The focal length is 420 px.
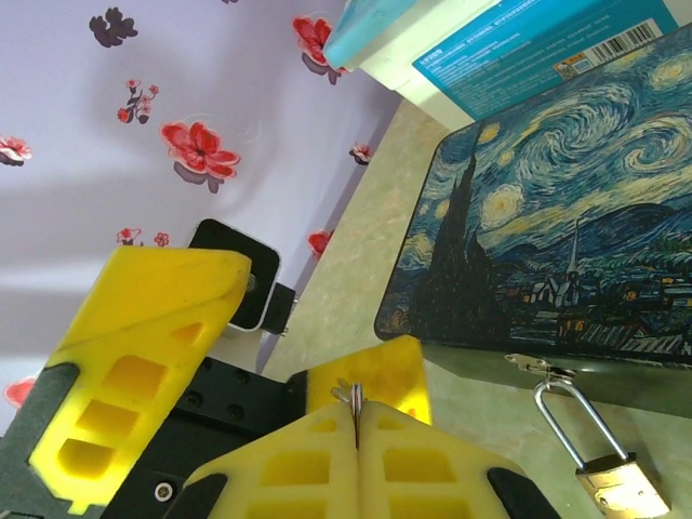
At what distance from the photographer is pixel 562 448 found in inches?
9.59

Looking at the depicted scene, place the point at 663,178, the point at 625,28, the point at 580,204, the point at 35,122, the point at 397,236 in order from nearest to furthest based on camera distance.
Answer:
the point at 663,178 → the point at 580,204 → the point at 625,28 → the point at 397,236 → the point at 35,122

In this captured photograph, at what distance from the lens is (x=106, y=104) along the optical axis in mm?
573

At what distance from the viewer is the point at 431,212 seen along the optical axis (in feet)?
1.019

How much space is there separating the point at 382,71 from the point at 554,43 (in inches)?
6.18

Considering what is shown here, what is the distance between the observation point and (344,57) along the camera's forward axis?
395 millimetres

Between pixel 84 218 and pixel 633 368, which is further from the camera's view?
pixel 84 218

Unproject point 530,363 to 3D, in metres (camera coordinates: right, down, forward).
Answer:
(0.088, 0.050, 0.203)

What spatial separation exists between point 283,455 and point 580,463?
200 mm

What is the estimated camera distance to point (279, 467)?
0.235 ft

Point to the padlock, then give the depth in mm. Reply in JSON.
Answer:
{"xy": [608, 476], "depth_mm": 198}

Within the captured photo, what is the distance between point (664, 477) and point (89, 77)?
2.337 ft

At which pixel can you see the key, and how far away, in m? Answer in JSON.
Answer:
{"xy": [355, 402], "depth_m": 0.087}

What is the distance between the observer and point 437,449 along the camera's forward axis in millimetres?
71

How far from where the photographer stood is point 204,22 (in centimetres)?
62.2

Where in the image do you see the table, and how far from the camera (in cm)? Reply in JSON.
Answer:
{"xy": [476, 433], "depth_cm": 29.4}

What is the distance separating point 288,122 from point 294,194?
4.59 inches

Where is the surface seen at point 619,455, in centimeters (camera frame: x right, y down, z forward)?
(13.0, 9.4, 20.1)

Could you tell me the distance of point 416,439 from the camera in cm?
7.3

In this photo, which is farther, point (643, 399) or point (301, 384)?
point (643, 399)
